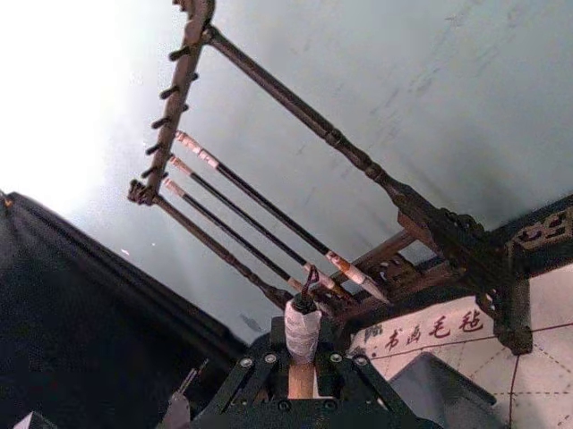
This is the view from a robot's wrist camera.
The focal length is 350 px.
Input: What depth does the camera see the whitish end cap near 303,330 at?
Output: 14.5 cm
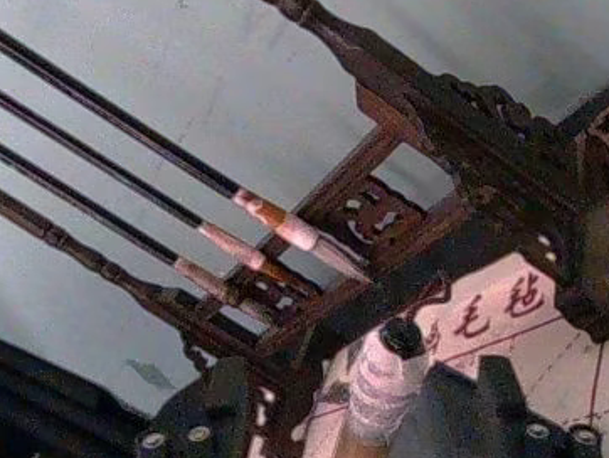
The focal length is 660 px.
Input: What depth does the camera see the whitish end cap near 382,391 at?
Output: 15.2 cm
